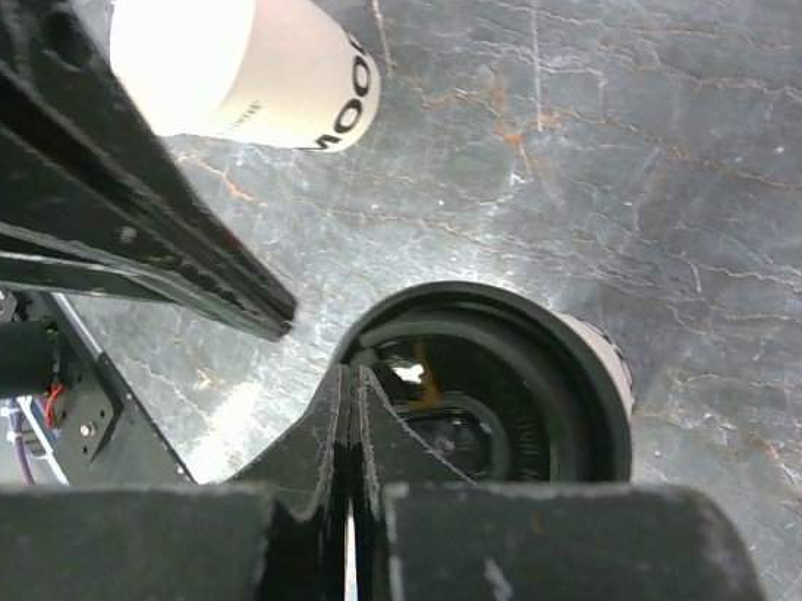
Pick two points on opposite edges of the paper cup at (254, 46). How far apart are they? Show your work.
Physical size: about 12.5 cm
Edges: (111, 31), (372, 59)
Size in the image = sqrt((372 - 111)^2 + (59 - 31)^2) = 262 px
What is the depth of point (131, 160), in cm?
10.7
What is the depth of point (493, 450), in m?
0.14
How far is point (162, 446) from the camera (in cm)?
41.4
